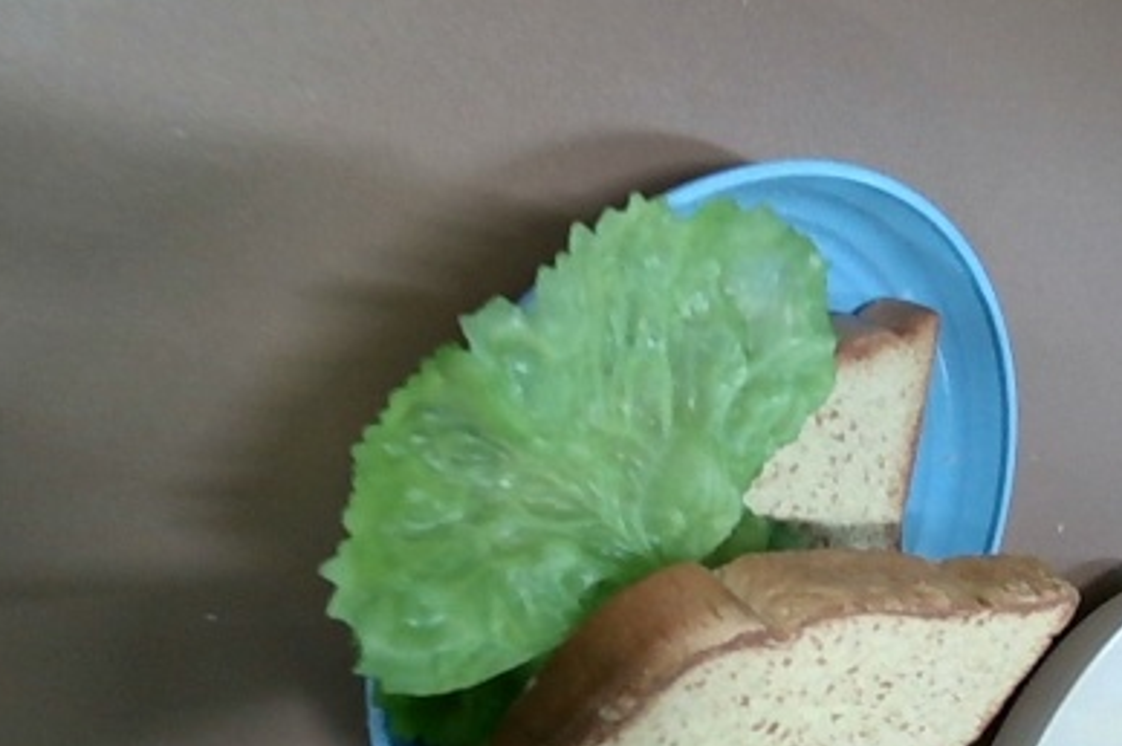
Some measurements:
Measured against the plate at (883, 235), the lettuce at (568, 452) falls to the left in the image.
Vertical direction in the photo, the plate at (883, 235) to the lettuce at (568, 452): down.
